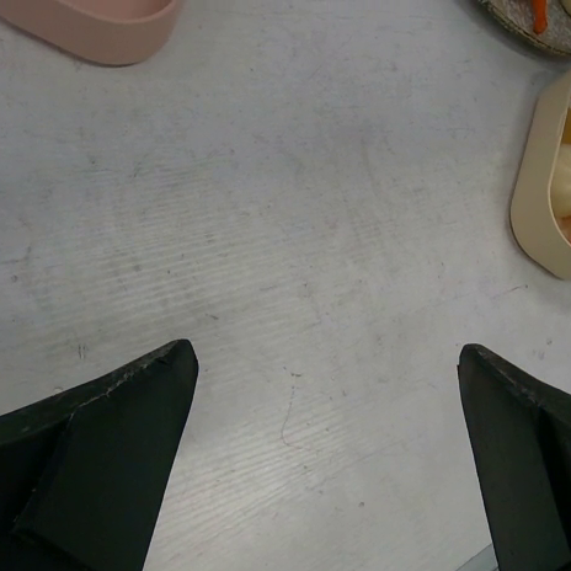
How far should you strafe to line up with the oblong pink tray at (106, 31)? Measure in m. left by 0.109
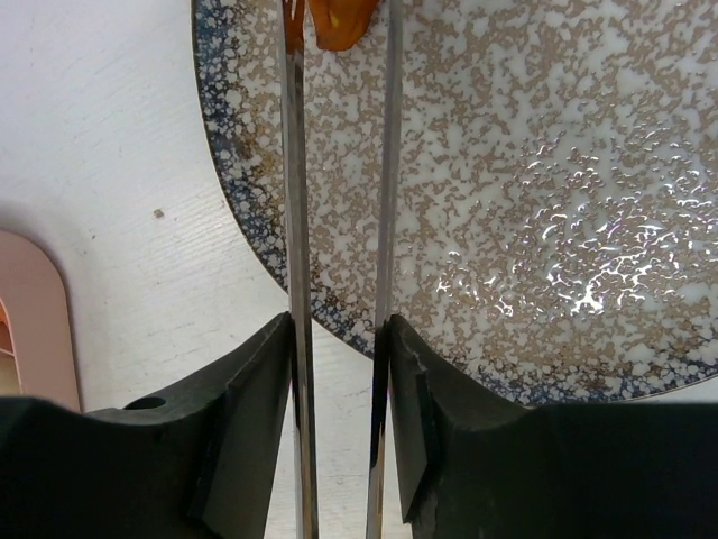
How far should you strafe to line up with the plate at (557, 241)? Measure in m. right by 0.087
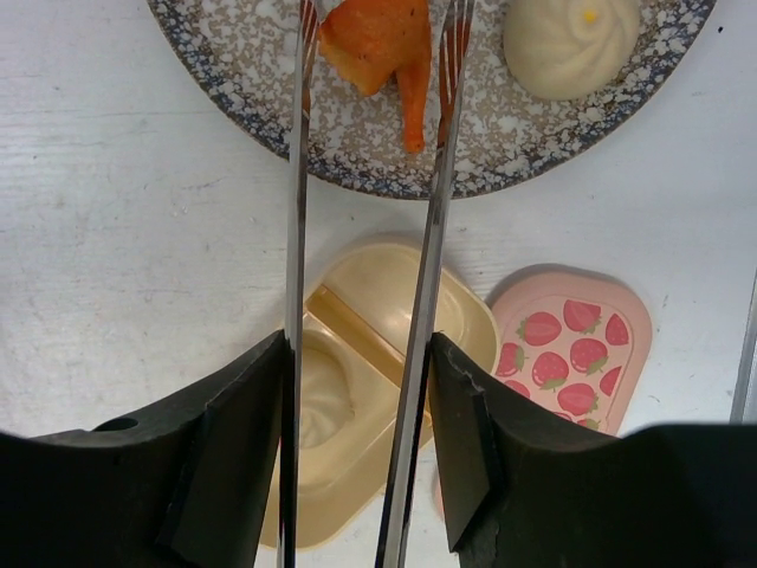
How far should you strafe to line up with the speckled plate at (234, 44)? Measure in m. left by 0.063
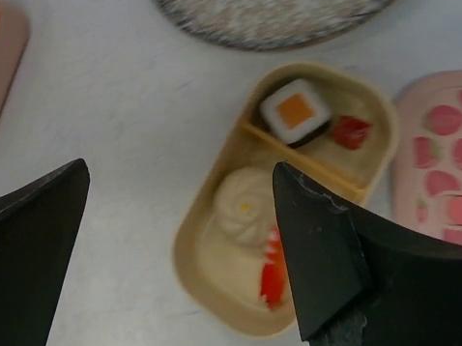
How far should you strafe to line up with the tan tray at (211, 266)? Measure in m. right by 0.019
